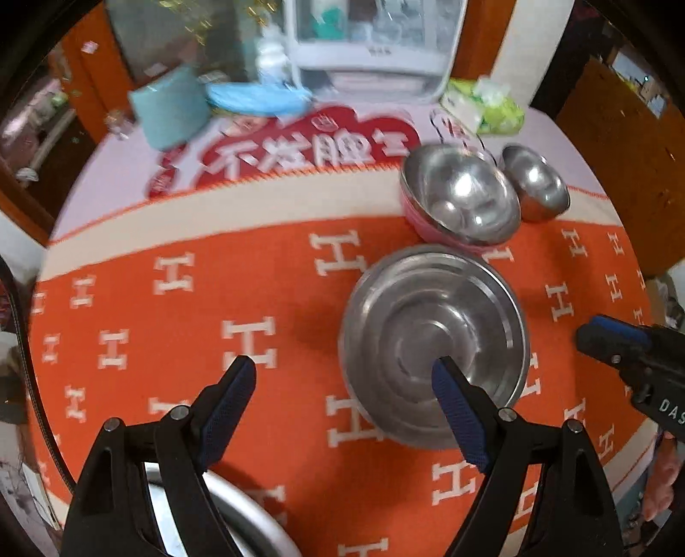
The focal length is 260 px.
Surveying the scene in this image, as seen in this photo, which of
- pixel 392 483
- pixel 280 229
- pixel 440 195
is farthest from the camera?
pixel 280 229

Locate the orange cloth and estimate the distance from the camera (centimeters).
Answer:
(257, 291), 23.3 centimeters

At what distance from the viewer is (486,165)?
21.7 centimetres

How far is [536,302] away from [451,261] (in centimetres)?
14.2

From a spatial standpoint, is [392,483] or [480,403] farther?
[392,483]

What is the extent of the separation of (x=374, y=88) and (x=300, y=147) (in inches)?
6.91

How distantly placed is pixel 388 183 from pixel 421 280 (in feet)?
0.461

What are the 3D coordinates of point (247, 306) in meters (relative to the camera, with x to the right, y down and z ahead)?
(-0.084, 0.014, 0.228)

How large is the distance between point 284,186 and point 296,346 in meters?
0.179

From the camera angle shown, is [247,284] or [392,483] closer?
[392,483]

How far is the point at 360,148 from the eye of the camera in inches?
12.09

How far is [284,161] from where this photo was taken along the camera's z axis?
11.62 inches

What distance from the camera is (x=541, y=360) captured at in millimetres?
214

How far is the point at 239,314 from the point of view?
225mm

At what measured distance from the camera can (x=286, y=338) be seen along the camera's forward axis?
21.9cm

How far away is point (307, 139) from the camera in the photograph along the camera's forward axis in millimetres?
313

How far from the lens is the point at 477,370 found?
20.0cm

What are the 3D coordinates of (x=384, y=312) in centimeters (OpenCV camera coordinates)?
(3.4, 1.7, 20.4)
